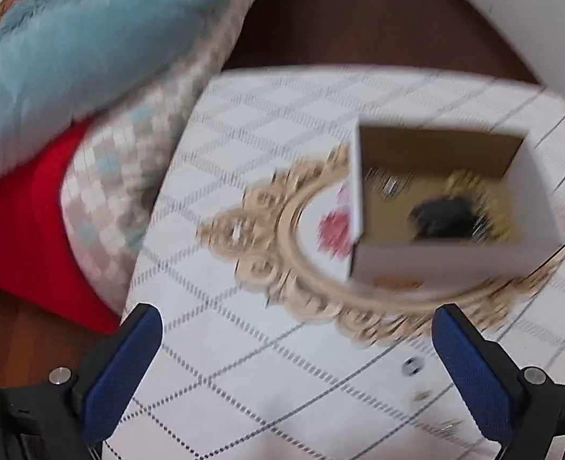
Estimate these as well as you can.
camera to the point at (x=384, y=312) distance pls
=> 25.0 cm
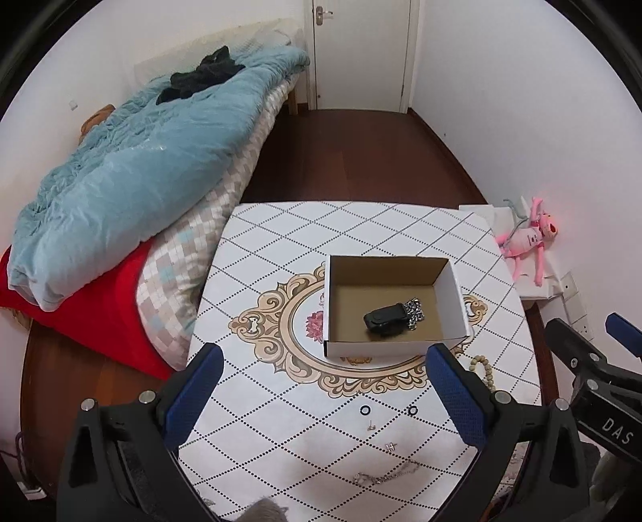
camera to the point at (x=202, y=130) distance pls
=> 44.2 cm
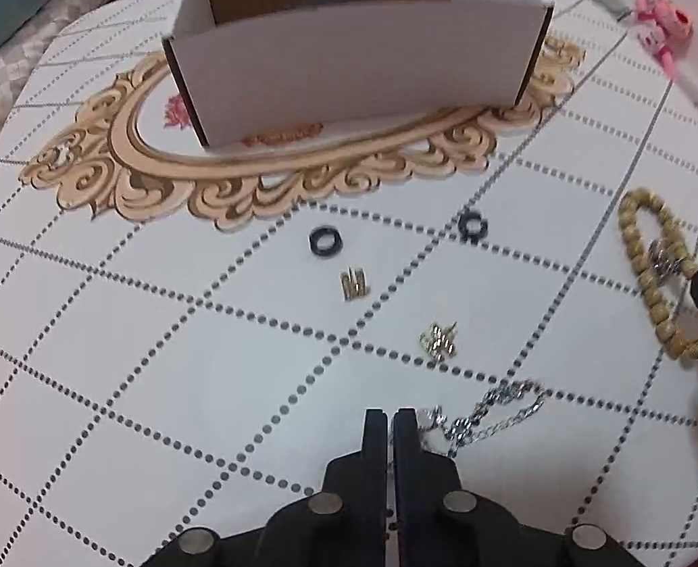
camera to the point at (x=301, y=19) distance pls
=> 14.6 cm
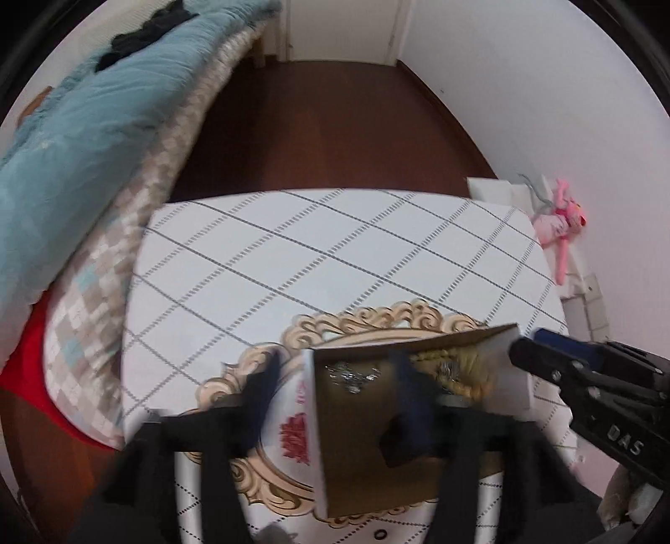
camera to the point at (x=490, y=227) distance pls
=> 30.3 cm
